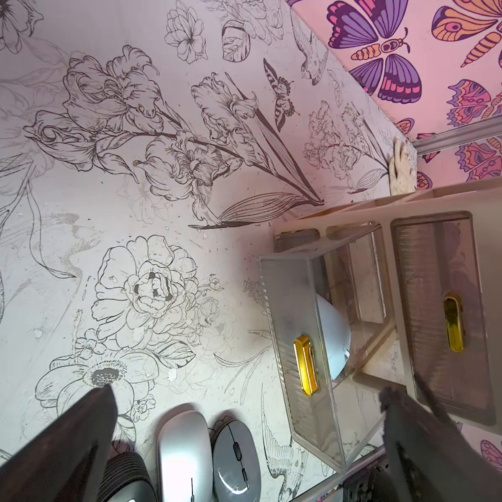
- The glossy dark grey oval mouse at (235, 461) — how much sideways and how much up or down to line up (centimetres)?
- left by 1.5 cm and down by 24.9 cm
- Relative to the hand, does the gold handle at (302, 346) fall on the left or right?
- right
